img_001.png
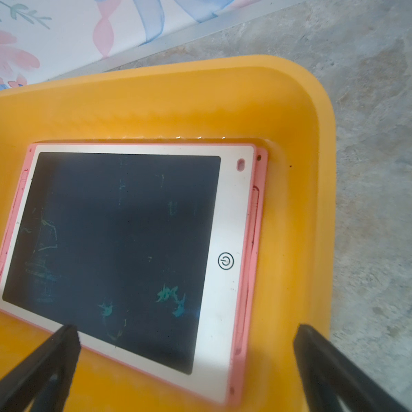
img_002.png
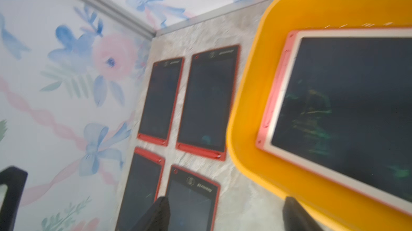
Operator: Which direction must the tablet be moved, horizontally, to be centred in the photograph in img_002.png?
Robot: Left
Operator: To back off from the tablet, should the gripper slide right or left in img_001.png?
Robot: Right
